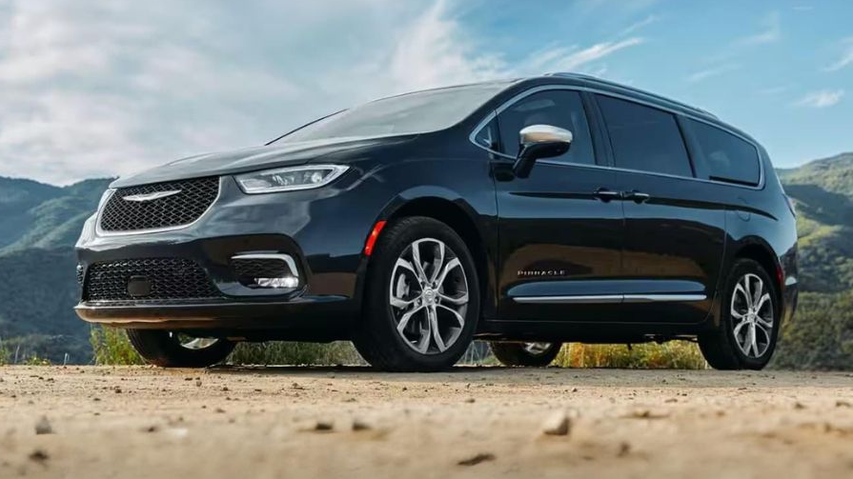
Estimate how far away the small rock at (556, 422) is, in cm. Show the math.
Endpoints: (542, 427), (571, 427)
Actual size: about 6.6 cm
Size in pixels = 571 - 542 = 29 px
Focal length: about 1160 px
Distance = focal length * actual size / size in pixels = 1160 * 6.6 / 29 = 264.0 cm
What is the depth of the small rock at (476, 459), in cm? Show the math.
Endpoints: (457, 465), (494, 454)
Actual size: about 8.1 cm
Size in pixels = sqrt((494 - 457)^2 + (465 - 454)^2) = 39 px
Distance = focal length * actual size / size in pixels = 1160 * 8.1 / 39 = 240.9 cm
